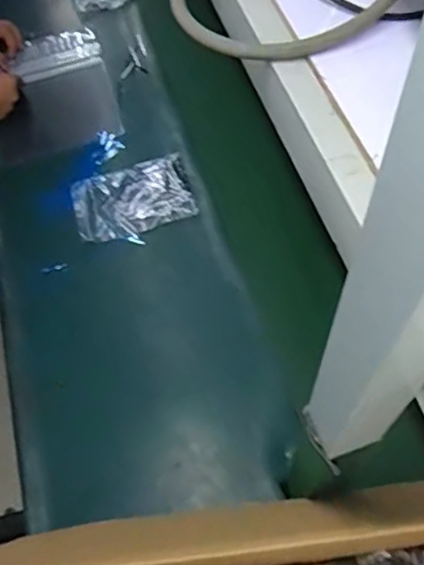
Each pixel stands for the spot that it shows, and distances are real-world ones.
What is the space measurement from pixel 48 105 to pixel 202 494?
741mm

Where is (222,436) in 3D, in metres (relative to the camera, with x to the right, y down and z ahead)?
(0.013, 0.195, 0.747)

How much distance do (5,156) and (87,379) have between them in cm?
43.2

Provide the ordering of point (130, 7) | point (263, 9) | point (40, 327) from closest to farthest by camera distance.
point (263, 9), point (40, 327), point (130, 7)

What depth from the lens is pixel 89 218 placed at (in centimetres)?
91.4

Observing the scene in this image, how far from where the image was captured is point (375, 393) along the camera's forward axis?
29.6 cm

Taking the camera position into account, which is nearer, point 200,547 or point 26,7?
point 200,547

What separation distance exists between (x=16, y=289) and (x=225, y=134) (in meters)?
0.397

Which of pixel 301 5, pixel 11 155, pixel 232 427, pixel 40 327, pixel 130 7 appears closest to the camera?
pixel 301 5

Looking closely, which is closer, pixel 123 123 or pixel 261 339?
pixel 261 339

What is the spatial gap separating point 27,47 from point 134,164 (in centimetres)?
36.8

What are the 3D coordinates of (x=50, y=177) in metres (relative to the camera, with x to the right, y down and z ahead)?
(-0.272, -0.177, 0.977)

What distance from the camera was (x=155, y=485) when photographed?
73.1 centimetres

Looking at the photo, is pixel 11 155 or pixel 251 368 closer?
pixel 251 368

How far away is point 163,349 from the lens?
833mm

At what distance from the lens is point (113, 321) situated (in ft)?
2.818

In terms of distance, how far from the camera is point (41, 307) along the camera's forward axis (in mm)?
869

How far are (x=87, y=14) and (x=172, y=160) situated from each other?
0.432 metres

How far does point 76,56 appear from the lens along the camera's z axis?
111.0 cm

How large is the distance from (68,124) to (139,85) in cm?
15.5

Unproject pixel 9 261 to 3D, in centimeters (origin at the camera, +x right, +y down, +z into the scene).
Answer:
(-31.4, -3.3, 90.0)

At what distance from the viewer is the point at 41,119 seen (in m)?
1.048

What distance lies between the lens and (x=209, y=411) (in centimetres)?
77.5
